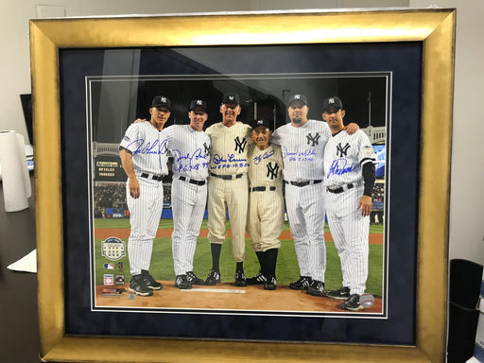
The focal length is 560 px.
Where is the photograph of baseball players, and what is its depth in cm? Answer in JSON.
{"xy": [220, 165], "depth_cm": 96.5}
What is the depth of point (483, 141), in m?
1.279
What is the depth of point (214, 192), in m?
0.970
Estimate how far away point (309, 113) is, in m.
0.943
